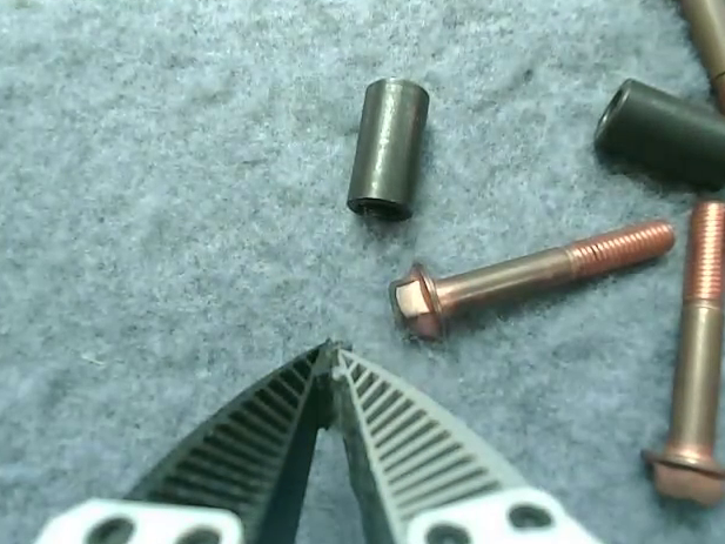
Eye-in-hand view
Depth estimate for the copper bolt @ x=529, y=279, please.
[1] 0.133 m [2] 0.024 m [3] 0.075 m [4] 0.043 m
1

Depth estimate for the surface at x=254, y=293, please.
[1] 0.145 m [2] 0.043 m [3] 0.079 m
1

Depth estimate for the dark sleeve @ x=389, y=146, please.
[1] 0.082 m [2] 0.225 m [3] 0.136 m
3

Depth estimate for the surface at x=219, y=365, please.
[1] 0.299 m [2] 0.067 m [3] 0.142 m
3

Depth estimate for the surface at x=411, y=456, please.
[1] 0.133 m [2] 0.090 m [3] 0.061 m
2

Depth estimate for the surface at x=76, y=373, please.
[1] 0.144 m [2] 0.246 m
1

